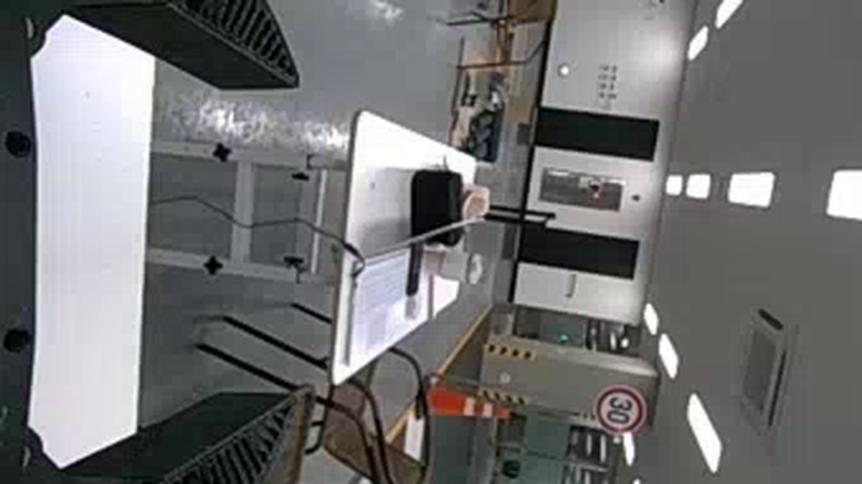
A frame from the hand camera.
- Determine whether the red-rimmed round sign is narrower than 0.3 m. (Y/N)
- N
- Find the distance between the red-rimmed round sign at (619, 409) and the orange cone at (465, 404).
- about 1.36 m
